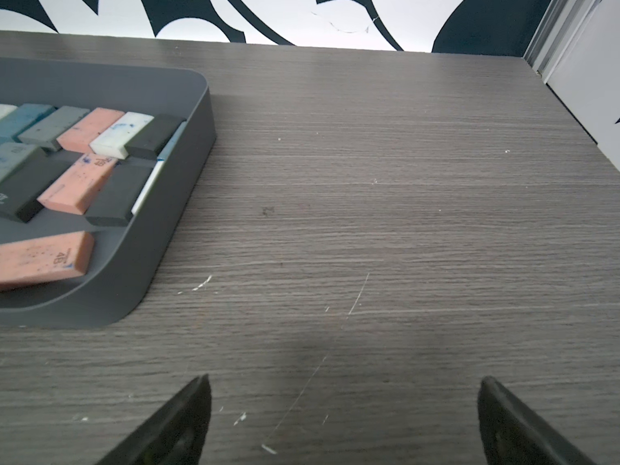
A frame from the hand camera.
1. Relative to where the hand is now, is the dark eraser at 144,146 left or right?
left
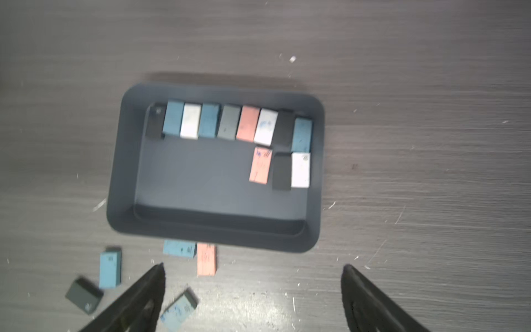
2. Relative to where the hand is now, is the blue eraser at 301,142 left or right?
right
